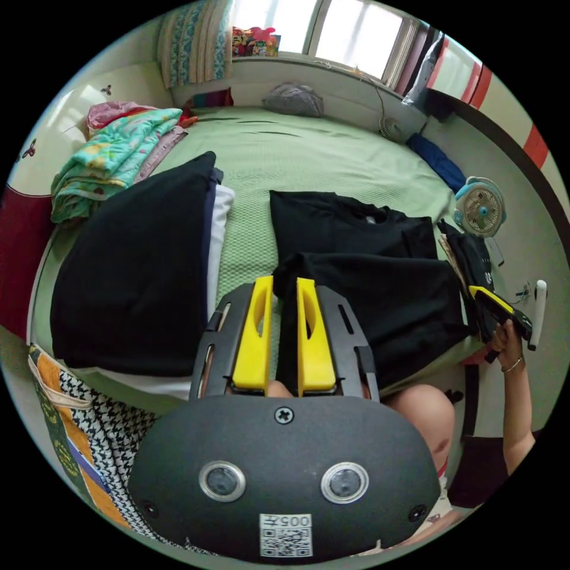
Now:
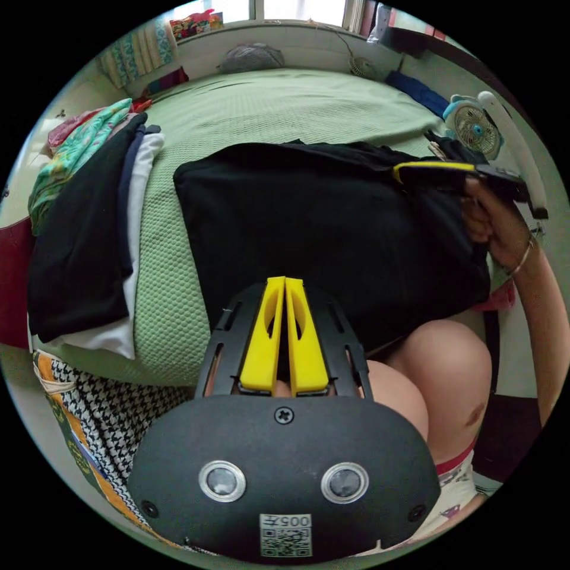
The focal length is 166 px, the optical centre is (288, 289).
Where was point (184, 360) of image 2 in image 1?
hidden
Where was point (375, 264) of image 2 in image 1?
[390, 352]
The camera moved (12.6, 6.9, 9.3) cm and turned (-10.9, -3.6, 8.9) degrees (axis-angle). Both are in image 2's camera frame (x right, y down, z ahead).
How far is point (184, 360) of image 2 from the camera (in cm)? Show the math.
Same point in image 1: hidden, so can't triangulate
Depth by eye: about 19.3 cm
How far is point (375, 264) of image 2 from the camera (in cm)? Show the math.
Same point in image 1: (390, 352)
Lens distortion: too large to triangulate
Depth by eye: about 19.6 cm
